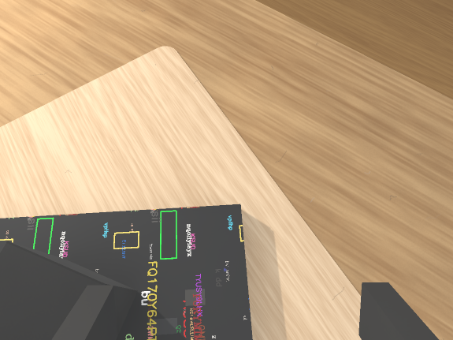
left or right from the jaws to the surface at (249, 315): right
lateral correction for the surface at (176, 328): 30mm to the left
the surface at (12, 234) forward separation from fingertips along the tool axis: 92mm
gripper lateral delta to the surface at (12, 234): 136mm to the left
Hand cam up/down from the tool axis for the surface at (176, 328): down
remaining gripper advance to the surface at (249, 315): 65mm
